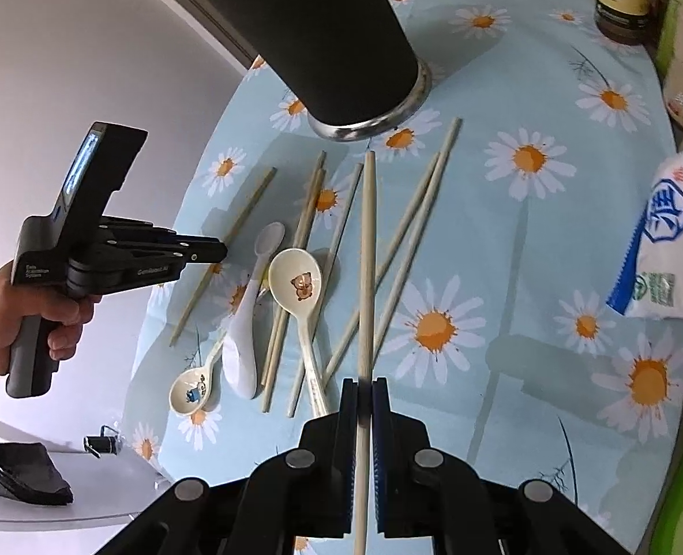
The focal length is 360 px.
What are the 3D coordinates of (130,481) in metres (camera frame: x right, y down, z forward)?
(-0.829, 0.758, 1.016)

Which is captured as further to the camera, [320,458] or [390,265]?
[390,265]

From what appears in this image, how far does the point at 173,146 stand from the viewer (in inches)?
55.76

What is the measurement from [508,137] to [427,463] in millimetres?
228

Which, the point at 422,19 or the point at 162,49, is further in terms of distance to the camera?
the point at 162,49

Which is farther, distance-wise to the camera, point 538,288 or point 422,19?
point 422,19

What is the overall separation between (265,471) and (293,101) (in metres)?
0.36

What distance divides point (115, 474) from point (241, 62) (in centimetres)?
195.2

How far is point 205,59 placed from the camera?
140.7 cm

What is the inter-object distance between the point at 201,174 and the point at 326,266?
0.23 metres

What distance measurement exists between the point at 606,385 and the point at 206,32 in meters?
1.88

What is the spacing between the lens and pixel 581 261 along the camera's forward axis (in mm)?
174

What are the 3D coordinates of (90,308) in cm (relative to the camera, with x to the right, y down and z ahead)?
(-18.7, 1.9, 21.4)

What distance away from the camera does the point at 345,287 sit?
0.24m

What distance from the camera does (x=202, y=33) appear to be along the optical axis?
4.311 ft

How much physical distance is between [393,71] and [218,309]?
0.799ft

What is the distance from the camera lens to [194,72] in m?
1.38

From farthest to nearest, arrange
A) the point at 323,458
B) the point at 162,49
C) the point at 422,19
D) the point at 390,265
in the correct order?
the point at 162,49 > the point at 422,19 > the point at 390,265 > the point at 323,458

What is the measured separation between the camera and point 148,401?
31.2 cm

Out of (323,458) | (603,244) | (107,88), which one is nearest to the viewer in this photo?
(323,458)

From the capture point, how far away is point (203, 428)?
26.6 centimetres

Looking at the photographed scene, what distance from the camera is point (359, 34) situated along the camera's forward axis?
0.655ft

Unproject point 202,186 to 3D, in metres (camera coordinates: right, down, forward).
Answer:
(-0.156, -0.103, 0.367)
